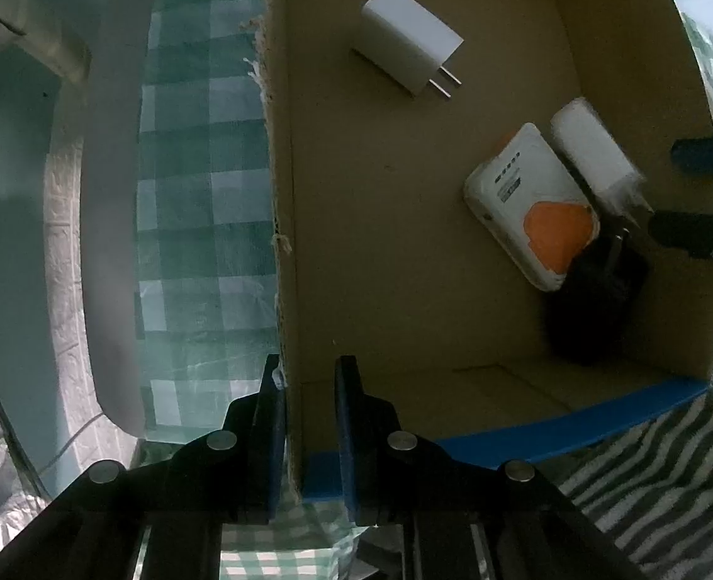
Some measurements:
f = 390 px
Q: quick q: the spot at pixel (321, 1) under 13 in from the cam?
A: yes
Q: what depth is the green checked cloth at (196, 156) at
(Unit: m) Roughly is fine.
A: 0.20 m
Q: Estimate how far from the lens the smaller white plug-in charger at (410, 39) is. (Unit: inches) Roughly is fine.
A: 6 in
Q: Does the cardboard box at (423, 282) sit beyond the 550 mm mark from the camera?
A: no
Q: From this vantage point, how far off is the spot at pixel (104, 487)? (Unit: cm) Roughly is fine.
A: 6 cm
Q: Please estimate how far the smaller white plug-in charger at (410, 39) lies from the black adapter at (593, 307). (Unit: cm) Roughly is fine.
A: 18 cm
